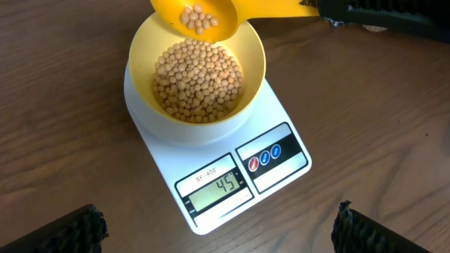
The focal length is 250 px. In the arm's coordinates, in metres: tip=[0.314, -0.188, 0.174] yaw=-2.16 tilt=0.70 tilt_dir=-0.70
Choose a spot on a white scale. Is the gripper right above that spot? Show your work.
White scale: pixel (221, 174)
Spot straight below the gripper: (204, 206)
Error right in the image ≈ 0.017 m
Error up in the image ≈ 0.033 m
Image right, in the arm's axes = (cos(yaw), sin(yaw)) = (cos(-2.16), sin(-2.16)) = (-0.556, -0.831)
Image up, in the arm's axes = (-sin(yaw), cos(yaw)) = (0.831, -0.556)
Move = error right × image right + error up × image up = 0.017 × (-0.556, -0.831) + 0.033 × (0.831, -0.556) = (0.018, -0.032) m
Target = tip + move = (0.314, -0.188) + (0.018, -0.032) = (0.332, -0.220) m
Distance to move = √(0.018² + (-0.032)²) = 0.037 m
Lined up (within 0.02 m)? 0.037 ≥ 0.02, so no
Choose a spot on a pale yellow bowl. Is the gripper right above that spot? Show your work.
Pale yellow bowl: pixel (155, 37)
Spot straight below the gripper: (204, 206)
Error right in the image ≈ -0.051 m
Error up in the image ≈ 0.155 m
Image right, in the arm's axes = (cos(yaw), sin(yaw)) = (cos(-2.16), sin(-2.16)) = (-0.556, -0.831)
Image up, in the arm's axes = (-sin(yaw), cos(yaw)) = (0.831, -0.556)
Move = error right × image right + error up × image up = -0.051 × (-0.556, -0.831) + 0.155 × (0.831, -0.556) = (0.157, -0.044) m
Target = tip + move = (0.314, -0.188) + (0.157, -0.044) = (0.471, -0.232) m
Distance to move = √(0.157² + (-0.044)²) = 0.163 m
Lined up (within 0.02 m)? 0.163 ≥ 0.02, so no
